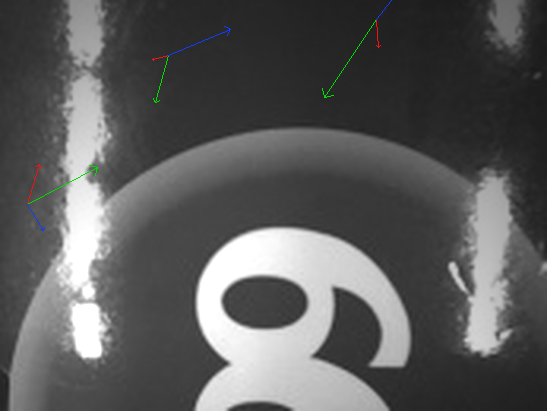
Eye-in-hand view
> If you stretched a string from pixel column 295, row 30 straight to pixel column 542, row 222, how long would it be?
3 cm
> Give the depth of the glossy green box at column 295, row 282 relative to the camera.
7 cm
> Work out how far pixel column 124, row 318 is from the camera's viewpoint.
7 cm
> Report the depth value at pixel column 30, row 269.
7 cm
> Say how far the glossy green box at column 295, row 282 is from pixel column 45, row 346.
3 cm
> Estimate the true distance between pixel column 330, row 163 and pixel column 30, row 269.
3 cm
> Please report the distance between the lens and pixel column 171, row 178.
7 cm
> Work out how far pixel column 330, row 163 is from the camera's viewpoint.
7 cm
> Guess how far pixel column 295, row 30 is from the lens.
7 cm
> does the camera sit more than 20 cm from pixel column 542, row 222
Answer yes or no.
no
